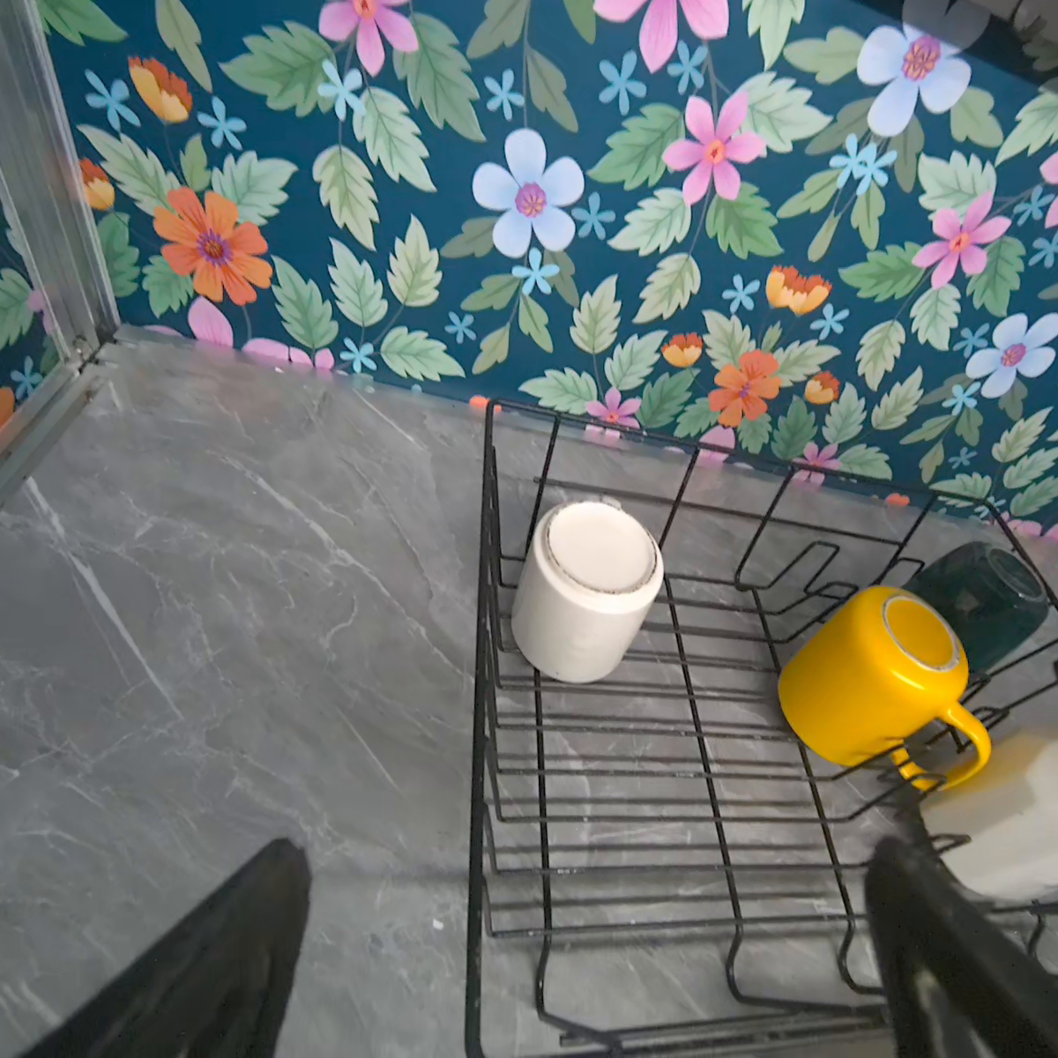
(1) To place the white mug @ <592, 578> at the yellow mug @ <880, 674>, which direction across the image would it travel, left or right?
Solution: right
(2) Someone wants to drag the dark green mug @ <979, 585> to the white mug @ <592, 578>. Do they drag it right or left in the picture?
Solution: left
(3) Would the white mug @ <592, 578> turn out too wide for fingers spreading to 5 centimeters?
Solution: yes
